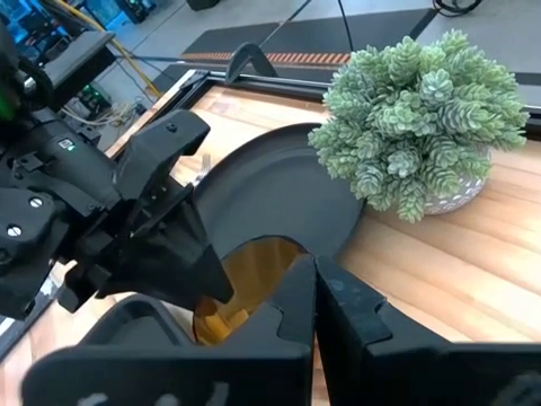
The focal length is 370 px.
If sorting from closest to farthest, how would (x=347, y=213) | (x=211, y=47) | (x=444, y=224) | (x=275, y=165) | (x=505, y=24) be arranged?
(x=444, y=224), (x=347, y=213), (x=275, y=165), (x=505, y=24), (x=211, y=47)

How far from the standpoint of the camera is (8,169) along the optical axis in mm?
206

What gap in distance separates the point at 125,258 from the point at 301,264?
160 millimetres

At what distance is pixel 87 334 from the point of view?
0.435 m

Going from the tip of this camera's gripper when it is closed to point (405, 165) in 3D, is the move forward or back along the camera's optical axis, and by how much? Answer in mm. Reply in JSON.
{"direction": "forward", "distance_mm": 133}

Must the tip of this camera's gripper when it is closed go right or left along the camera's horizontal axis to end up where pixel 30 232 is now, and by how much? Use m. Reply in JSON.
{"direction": "left", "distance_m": 0.130}

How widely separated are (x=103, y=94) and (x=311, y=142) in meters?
4.536

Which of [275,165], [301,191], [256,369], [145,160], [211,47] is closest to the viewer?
[256,369]

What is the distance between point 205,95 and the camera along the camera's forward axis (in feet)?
2.491

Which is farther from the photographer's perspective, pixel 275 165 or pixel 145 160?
pixel 275 165

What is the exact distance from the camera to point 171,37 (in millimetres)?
4558

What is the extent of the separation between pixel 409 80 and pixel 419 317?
17.5cm

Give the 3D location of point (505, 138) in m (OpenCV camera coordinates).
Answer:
(0.157, -0.043, 0.238)

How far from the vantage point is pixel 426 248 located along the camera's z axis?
0.999 ft

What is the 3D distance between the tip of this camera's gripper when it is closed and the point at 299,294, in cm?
3.4

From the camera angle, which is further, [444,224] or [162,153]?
[444,224]

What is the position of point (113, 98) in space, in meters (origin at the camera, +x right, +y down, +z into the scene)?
(-1.744, -1.158, 4.100)

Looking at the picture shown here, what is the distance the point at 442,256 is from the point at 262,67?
53.7 cm

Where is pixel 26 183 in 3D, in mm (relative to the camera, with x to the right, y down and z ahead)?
(-133, -11, 202)

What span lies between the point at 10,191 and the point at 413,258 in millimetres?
285

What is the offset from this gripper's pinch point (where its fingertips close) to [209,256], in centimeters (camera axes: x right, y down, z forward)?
(-5.3, 1.5, 12.6)

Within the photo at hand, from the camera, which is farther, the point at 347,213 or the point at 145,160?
the point at 347,213

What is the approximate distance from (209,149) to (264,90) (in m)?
0.138

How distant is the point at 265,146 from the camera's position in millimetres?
492

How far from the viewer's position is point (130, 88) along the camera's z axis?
13.187 ft

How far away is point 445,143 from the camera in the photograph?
238mm

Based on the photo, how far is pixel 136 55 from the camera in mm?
4707
